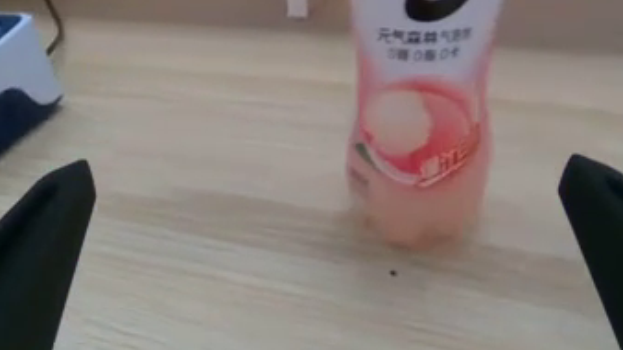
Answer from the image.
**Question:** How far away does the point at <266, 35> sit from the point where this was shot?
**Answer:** 20.7 inches.

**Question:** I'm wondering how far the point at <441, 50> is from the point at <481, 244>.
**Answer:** 4.1 inches.

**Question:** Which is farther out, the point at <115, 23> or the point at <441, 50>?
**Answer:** The point at <115, 23>.

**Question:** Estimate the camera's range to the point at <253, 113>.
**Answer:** 16.1 inches.

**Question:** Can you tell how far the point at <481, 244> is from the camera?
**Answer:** 11.4 inches.

